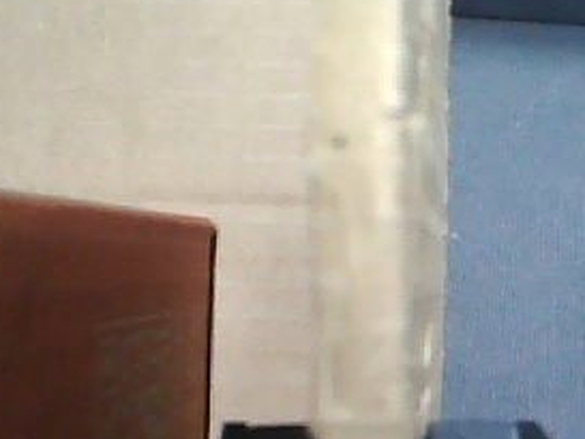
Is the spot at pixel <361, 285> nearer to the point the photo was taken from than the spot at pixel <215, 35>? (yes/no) yes
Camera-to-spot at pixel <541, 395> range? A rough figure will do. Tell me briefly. 55 cm.
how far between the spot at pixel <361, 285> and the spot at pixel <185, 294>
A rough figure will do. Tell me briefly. roughly 13 cm
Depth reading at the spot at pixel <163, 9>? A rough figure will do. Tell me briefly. Looks like 28 cm.
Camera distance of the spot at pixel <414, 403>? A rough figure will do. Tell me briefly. Estimated at 8 cm.
